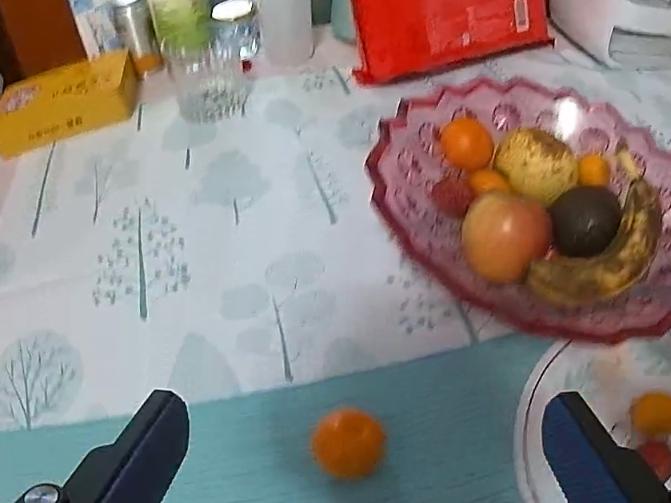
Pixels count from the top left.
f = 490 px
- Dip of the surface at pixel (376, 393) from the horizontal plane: 0°
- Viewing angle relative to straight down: 40°
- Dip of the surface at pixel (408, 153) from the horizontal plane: 44°
